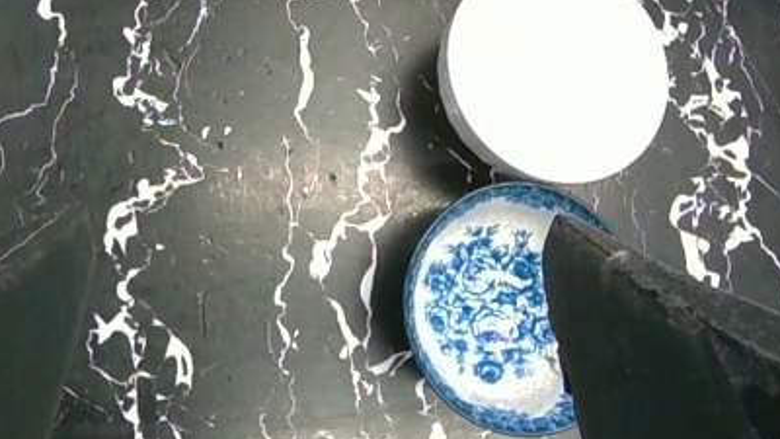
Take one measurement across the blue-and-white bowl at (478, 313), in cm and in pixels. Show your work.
Physical size ≈ 11.4 cm
Opposite edges: (477, 422), (520, 184)
Size in the image = sqrt((520 - 477)^2 + (422 - 184)^2) = 242 px
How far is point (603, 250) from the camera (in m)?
0.120
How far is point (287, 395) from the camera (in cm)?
39.1
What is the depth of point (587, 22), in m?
0.389
